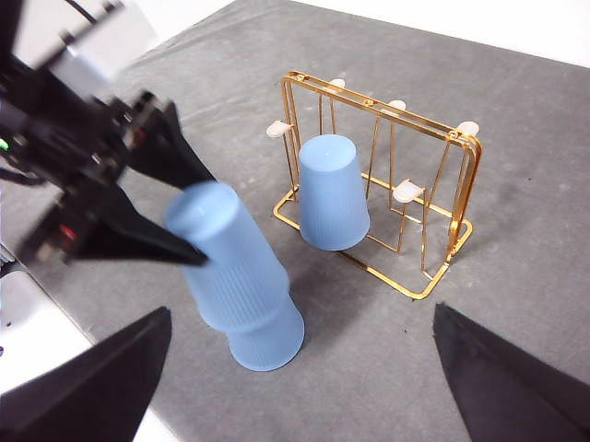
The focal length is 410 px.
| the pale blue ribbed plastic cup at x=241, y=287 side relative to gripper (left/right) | left |
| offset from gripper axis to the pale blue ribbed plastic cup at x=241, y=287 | left by 1.9 inches, down by 3.8 inches |
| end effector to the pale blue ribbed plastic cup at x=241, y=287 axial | 7.1 inches |
